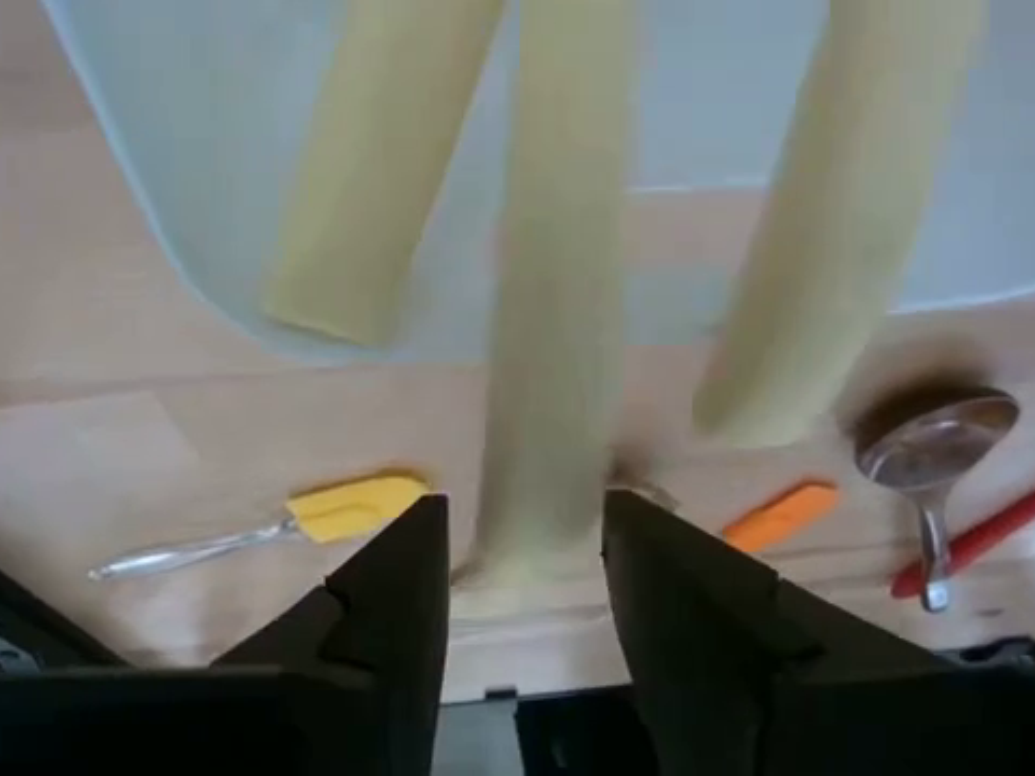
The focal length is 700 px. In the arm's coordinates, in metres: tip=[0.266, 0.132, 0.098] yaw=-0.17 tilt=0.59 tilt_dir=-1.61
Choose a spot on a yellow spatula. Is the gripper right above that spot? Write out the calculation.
Yellow spatula: pixel (343, 509)
Spot straight below the gripper: (461, 143)
Gap right in the picture: about -0.053 m
Gap up in the picture: about -0.182 m
Picture right, in the arm's axes = (cos(yaw), sin(yaw)) = (cos(-0.17), sin(-0.17)) = (0.986, -0.169)
Picture up, in the arm's axes = (-sin(yaw), cos(yaw)) = (0.169, 0.986)
Move = gap right * picture right + gap up * picture up = -0.053 * (0.986, -0.169) + (-0.182) * (0.169, 0.986) = (-0.083, -0.170) m
Goal = tip + move = (0.266, 0.132) + (-0.083, -0.170) = (0.183, -0.038) m
Length of the move = sqrt((-0.083)^2 + (-0.170)^2) = 0.189 m
Lined up (within 0.02 m)? 0.189 >= 0.02, so no
